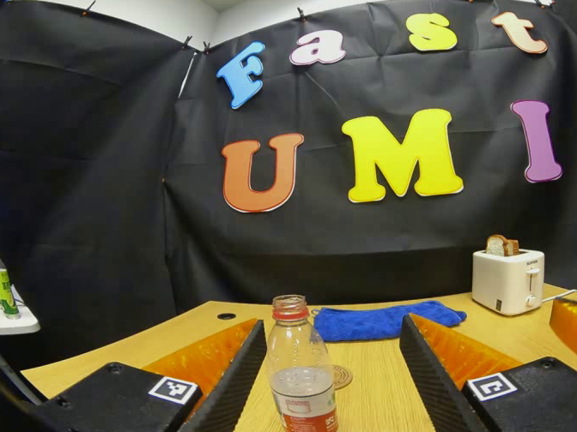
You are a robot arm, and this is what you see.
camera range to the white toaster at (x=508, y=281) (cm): 40.0
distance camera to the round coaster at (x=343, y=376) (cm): 33.3
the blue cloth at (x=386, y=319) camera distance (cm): 51.2
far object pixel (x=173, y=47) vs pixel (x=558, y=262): pixel (x=173, y=47)
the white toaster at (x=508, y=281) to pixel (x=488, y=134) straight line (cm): 47.3
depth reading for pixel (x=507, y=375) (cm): 5.3
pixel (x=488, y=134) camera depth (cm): 58.3
